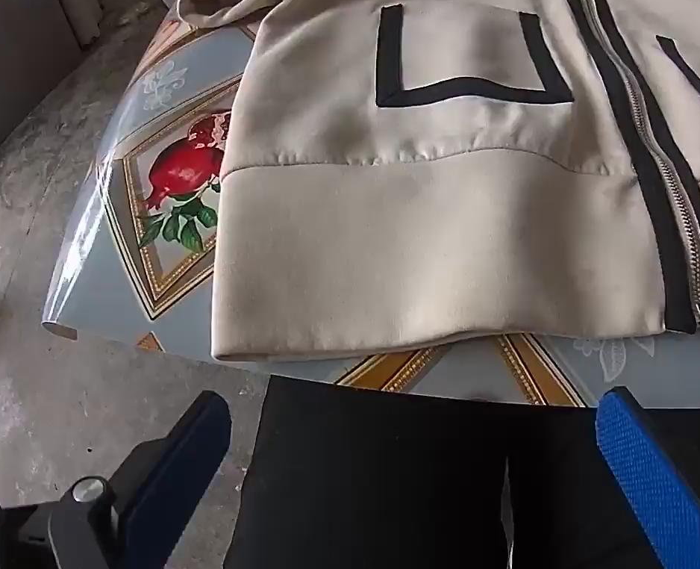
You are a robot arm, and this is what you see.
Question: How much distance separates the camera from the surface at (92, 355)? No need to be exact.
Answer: 29in.

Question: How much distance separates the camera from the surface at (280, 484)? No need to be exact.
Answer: 8in.

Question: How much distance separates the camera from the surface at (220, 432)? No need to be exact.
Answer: 4in.

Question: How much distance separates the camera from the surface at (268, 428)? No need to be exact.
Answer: 9in.

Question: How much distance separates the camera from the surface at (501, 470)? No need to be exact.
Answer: 9in.

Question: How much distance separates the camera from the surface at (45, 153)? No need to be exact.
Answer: 40in.

